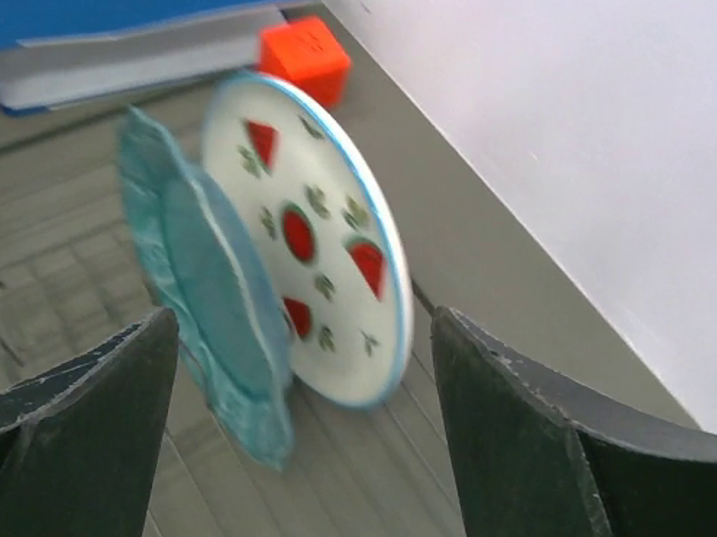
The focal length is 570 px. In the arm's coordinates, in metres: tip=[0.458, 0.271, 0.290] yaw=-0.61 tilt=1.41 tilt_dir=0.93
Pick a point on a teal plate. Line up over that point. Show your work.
Teal plate: pixel (210, 293)
Spot straight below the gripper: (226, 479)
Gap right in the picture ≈ -0.023 m
Gap up in the picture ≈ 0.084 m
Picture right, in the arm's axes = (cos(yaw), sin(yaw)) = (cos(-0.61), sin(-0.61)) = (0.820, -0.573)
Picture up, in the arm's axes = (-sin(yaw), cos(yaw)) = (0.573, 0.820)
Move = gap right × picture right + gap up × picture up = -0.023 × (0.820, -0.573) + 0.084 × (0.573, 0.820) = (0.029, 0.082) m
Goal = tip + move = (0.458, 0.271) + (0.029, 0.082) = (0.487, 0.353) m
Length of the move = √(0.029² + 0.082²) = 0.087 m
Already lined up (within 0.02 m)? 0.087 ≥ 0.02, so no
